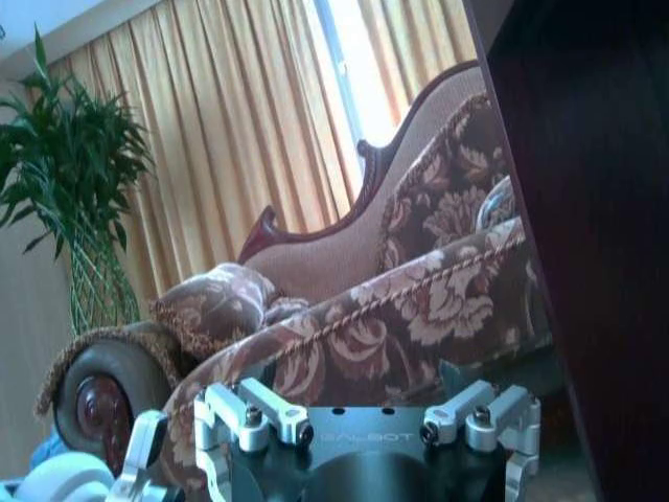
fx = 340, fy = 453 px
**Question:** What's the straight distance from the surface at (x=107, y=352) over to the sofa @ (x=397, y=303)?
a. 130 centimetres
b. 79 centimetres
**Answer:** b

**Question:** What's the straight distance from the surface at (x=497, y=312) over to the surface at (x=294, y=22)?
a. 230 centimetres
b. 469 centimetres
c. 113 centimetres
**Answer:** a

**Question:** What's the straight distance from the surface at (x=60, y=276) over to the surface at (x=205, y=268)?
a. 58 centimetres
b. 100 centimetres
**Answer:** b

**Question:** What's the straight distance from the surface at (x=160, y=191) over to the surface at (x=285, y=72)?
a. 62 centimetres
b. 116 centimetres
c. 411 centimetres
d. 219 centimetres
**Answer:** b

